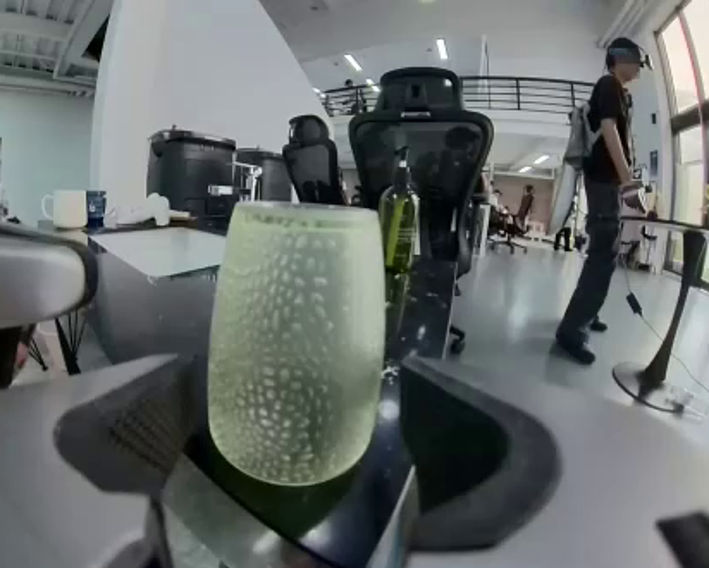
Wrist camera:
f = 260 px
Q1. I want to know how far the cup at pixel (x=295, y=341) is from the camera. Roughly is fine. Don't use digits.
A1. Eight centimetres.

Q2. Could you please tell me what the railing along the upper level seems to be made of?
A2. The railing seems to be made of dark-painted metal.

Q3. How long would a straight line from the spot at pixel (x=298, y=415) to the cup at pixel (x=295, y=341) be? Roughly is fine. Don't use digits.
A3. Three centimetres.

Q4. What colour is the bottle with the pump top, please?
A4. Green with a black pump

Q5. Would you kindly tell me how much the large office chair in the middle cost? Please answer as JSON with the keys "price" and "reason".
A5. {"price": null, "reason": "The cost of the chair can't be told from the photo."}

Q6. The spot at pixel (x=289, y=288) is how far from the camera? Roughly is fine. Don't use digits.
A6. Eight centimetres.

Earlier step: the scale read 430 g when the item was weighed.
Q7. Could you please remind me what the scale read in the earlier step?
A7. The scale read 430 g.

Q8. quick q: the spot at pixel (x=400, y=284) farther from cam than the spot at pixel (x=302, y=367)?
A8. Yes.

